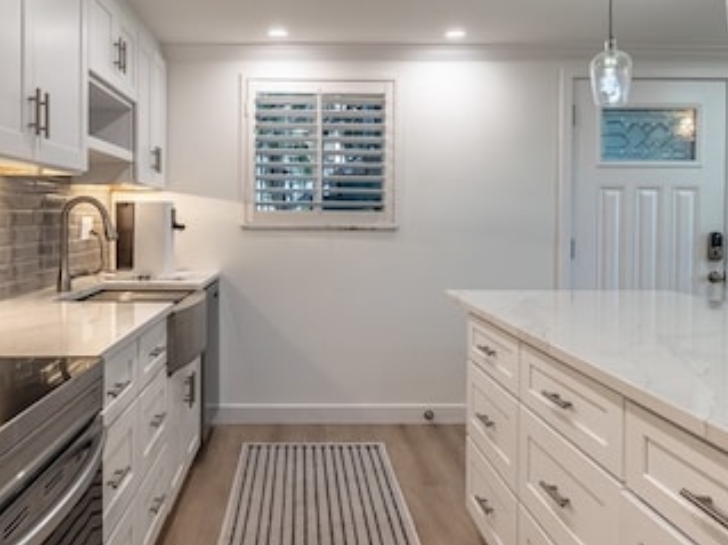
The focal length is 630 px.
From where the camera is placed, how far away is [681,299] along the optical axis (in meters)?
2.61

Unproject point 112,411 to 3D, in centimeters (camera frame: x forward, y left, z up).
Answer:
(172, 69, -37)

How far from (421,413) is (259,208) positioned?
1625 millimetres

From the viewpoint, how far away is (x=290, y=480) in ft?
10.3

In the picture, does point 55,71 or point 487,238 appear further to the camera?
point 487,238

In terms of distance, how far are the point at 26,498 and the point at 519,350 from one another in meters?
1.42

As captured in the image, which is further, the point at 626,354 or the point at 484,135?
the point at 484,135

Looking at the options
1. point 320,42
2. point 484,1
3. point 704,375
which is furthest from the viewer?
point 320,42

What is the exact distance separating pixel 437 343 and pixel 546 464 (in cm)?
221

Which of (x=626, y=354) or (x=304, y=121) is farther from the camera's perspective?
(x=304, y=121)

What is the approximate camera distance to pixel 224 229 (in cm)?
386

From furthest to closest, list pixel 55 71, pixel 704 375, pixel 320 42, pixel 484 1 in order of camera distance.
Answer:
pixel 320 42
pixel 484 1
pixel 55 71
pixel 704 375

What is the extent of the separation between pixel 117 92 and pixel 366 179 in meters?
1.65

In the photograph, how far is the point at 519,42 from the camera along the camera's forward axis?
12.6 ft

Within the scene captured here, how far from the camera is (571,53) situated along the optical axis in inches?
155

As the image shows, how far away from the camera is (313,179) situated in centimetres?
388

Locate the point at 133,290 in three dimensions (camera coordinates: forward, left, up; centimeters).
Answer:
(295, 110, -8)

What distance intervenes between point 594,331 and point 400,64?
2.51 m

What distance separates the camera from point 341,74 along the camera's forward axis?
3.83m

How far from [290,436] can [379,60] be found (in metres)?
2.34

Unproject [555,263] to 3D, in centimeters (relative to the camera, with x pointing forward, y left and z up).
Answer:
(409, -120, 8)

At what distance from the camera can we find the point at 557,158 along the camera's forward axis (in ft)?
13.2

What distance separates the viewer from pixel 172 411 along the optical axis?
2565 millimetres
